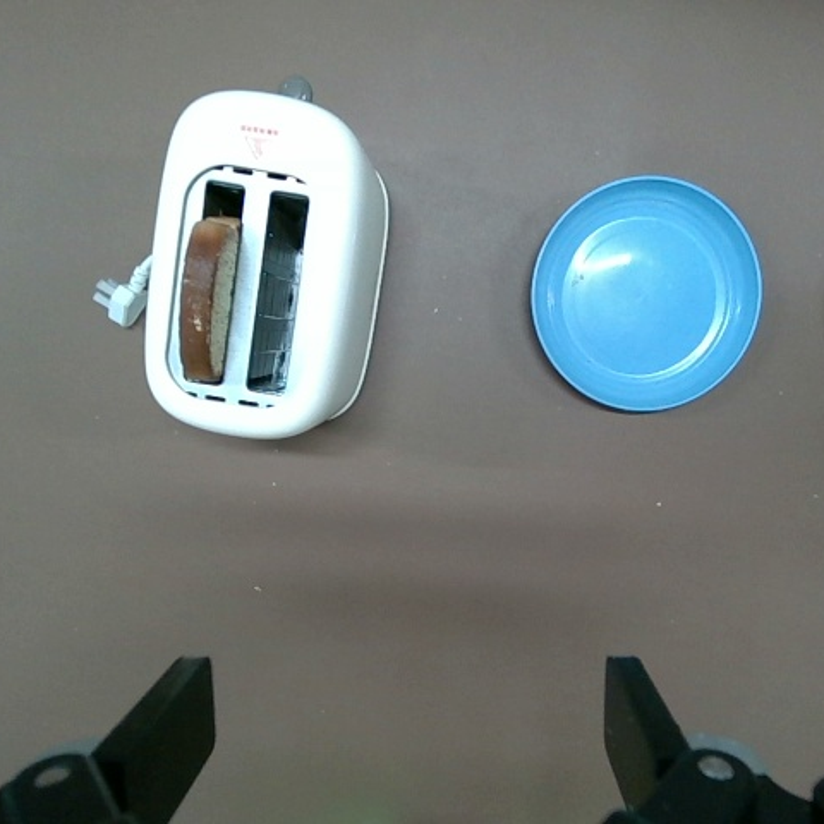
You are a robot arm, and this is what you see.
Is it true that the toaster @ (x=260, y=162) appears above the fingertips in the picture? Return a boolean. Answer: True
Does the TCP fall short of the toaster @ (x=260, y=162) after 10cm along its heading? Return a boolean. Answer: True
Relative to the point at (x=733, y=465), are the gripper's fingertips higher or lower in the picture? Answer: Lower
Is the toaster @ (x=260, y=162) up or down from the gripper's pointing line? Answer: Up
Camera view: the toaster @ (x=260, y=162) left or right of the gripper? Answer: left
